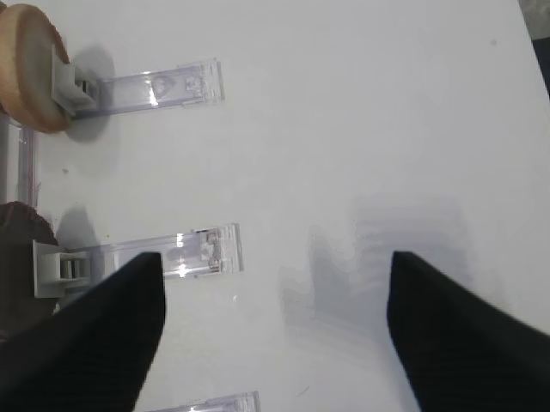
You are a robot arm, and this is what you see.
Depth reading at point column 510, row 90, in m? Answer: 0.349
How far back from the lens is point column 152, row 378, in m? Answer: 0.315
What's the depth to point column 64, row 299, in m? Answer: 0.331
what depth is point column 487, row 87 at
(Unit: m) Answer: 0.351
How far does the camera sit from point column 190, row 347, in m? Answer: 0.319
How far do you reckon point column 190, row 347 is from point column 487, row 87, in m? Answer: 0.317
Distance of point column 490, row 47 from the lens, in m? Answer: 0.359
